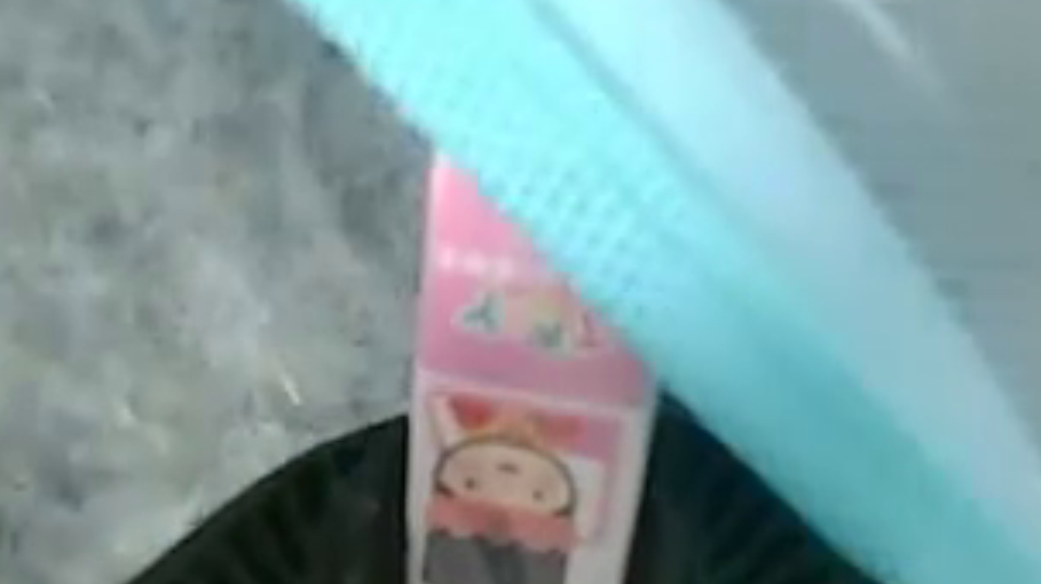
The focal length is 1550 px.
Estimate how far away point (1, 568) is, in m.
0.135
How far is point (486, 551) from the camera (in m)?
0.117
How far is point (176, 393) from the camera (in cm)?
12.9
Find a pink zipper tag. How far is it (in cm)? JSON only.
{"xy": [523, 331], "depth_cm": 10.9}
